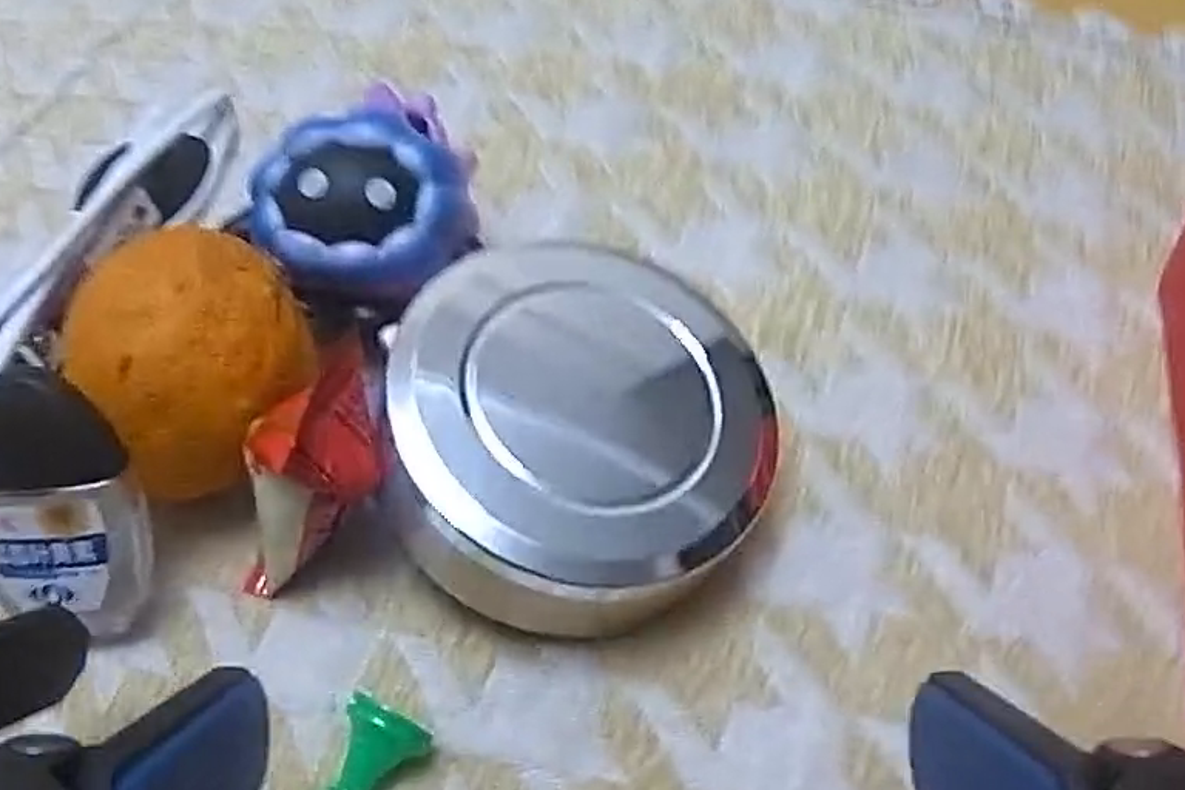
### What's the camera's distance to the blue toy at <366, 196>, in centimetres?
roughly 23cm

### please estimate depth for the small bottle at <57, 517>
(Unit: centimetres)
roughly 19cm

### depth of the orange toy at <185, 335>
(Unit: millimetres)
roughly 199mm

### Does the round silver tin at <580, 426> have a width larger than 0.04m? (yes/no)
yes

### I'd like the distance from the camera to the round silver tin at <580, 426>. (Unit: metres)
roughly 0.20m

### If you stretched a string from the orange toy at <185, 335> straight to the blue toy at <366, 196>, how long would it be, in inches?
roughly 2in

